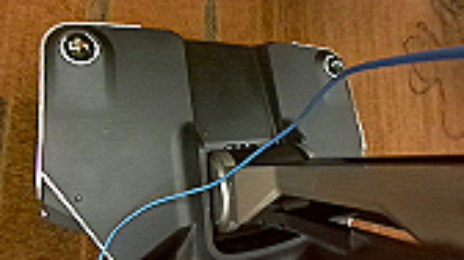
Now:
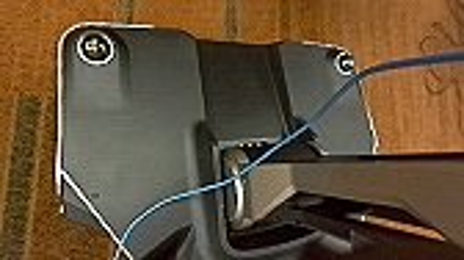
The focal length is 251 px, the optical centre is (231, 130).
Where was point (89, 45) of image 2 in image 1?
[73, 45]
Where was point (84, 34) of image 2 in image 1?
[67, 34]
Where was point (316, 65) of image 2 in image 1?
[305, 66]
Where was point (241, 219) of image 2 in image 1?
[227, 222]
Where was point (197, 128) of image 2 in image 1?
[183, 131]
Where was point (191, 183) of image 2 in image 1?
[178, 186]
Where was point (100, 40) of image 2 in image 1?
[84, 39]
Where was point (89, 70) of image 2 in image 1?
[73, 70]
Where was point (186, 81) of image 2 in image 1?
[173, 82]
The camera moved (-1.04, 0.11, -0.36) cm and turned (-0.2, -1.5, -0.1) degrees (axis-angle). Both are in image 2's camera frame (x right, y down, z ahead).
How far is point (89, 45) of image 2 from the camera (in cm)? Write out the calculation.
Match in image 1: (73, 45)
Lens distortion: small
With the camera's turn undone = (73, 45) rotated by (0.2, 1.5, 0.1) degrees = (82, 45)
Parallax in x = 82 - 89 = -7 px, too small to triangulate
Depth by eye: about 40.1 cm
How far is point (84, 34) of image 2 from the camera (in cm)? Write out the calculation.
Match in image 1: (67, 34)
Lens distortion: small
With the camera's turn undone = (67, 34) rotated by (0.2, 1.5, 0.1) degrees = (76, 34)
Parallax in x = 76 - 84 = -8 px, too small to triangulate
Depth by eye: about 40.0 cm
